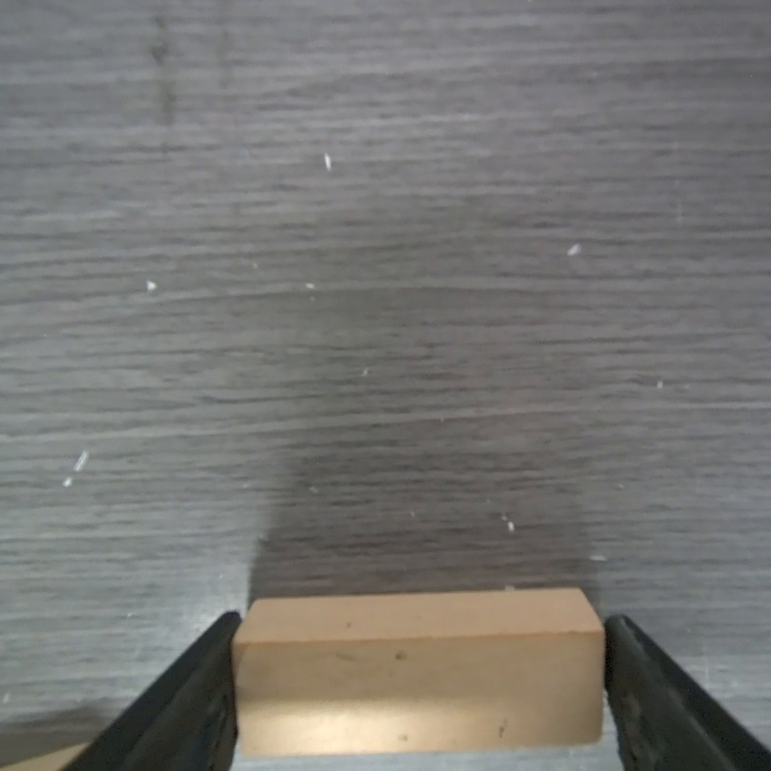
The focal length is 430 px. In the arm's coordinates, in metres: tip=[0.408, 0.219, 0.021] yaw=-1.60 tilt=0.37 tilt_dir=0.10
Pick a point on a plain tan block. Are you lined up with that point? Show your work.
Plain tan block: at (416, 673)
Spot straight below the gripper: (428, 633)
Offset right in the picture ≈ -0.001 m
Offset up in the picture ≈ 0.000 m
Picture right, in the arm's axes = (cos(yaw), sin(yaw)) = (cos(-1.60), sin(-1.60)) = (-0.029, -1.000)
Picture up, in the arm's axes = (-sin(yaw), cos(yaw)) = (1.000, -0.029)
Move = offset right * picture right + offset up * picture up = -0.001 * (-0.029, -1.000) + 0.000 * (1.000, -0.029) = (0.000, 0.001) m
New position = tip + move = (0.408, 0.219) + (0.000, 0.001) = (0.408, 0.220) m
Distance to move = sqrt(0.000^2 + 0.001^2) = 0.001 m
Lined up (within 0.02 m)? 0.001 < 0.02, so yes
